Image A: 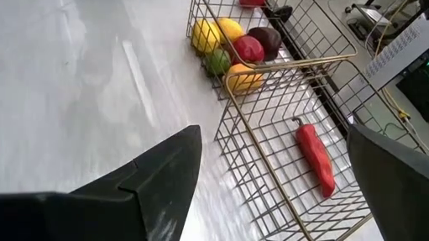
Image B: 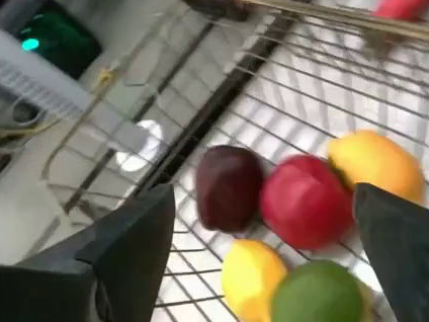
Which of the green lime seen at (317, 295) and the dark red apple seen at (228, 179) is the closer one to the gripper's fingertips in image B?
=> the green lime
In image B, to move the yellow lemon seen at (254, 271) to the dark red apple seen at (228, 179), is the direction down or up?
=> up
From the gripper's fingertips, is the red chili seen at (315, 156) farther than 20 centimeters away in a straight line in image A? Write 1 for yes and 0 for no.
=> 1
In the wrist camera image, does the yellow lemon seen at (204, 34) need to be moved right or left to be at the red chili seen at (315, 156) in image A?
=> right
